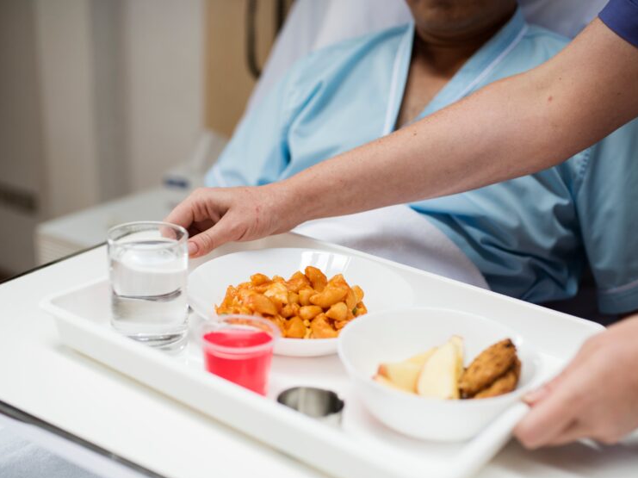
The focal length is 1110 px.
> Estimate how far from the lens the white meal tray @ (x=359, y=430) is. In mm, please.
About 805 mm.
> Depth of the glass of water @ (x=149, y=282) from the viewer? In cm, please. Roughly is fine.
Estimated at 87 cm.
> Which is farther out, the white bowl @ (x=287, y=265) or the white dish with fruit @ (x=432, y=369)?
The white bowl is further away.
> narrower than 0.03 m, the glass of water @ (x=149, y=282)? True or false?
False
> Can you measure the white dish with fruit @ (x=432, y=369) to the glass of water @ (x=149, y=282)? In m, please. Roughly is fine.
approx 0.23 m
